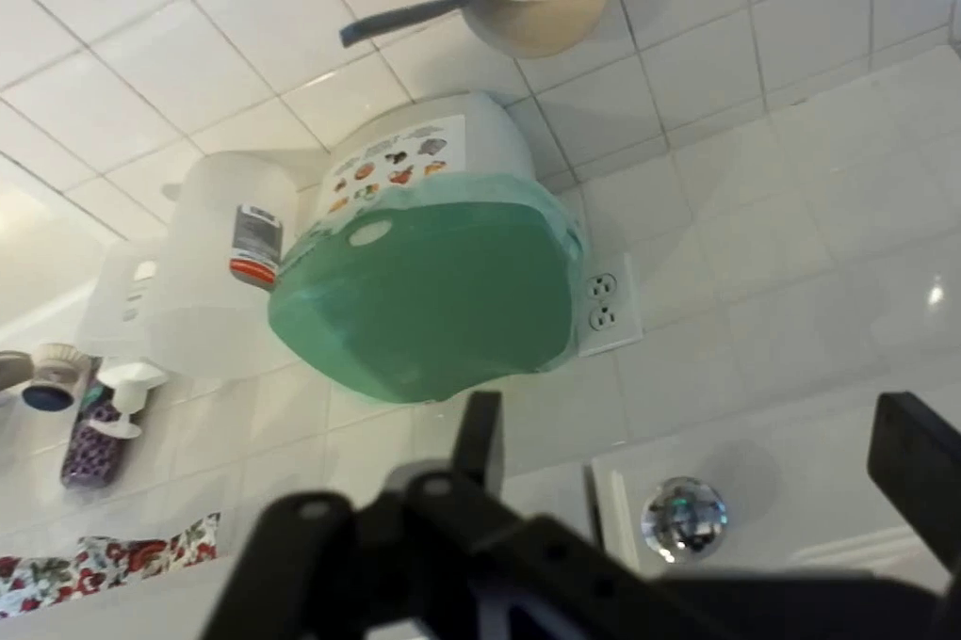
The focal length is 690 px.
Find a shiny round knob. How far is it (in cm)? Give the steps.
Position in the image: (684, 520)
Endpoints: (659, 555), (710, 486)
Span in pixels = sqrt((710 - 659)**2 + (555 - 486)**2) = 86 px
True span ~ 3.1 cm
Depth = focal length * true span / span in pixels = 690 * 3.1 / 86 = 24.9 cm
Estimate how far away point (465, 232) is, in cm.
54.0
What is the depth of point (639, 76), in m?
0.683
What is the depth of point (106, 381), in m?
0.763
